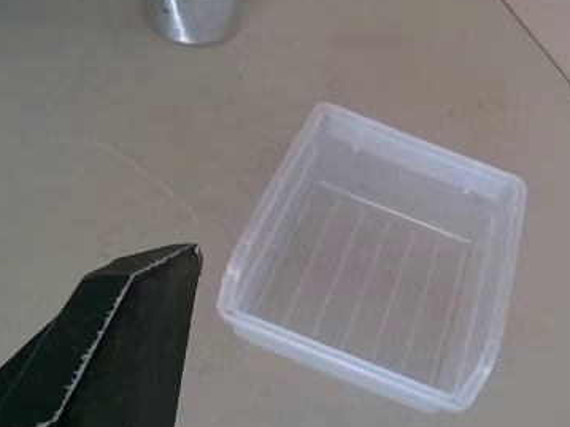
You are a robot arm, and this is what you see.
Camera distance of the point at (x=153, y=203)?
About 11.7 inches from the camera.
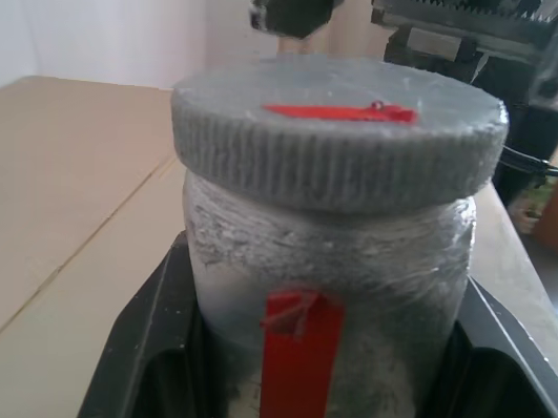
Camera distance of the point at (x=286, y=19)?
About 4.4 inches from the camera.
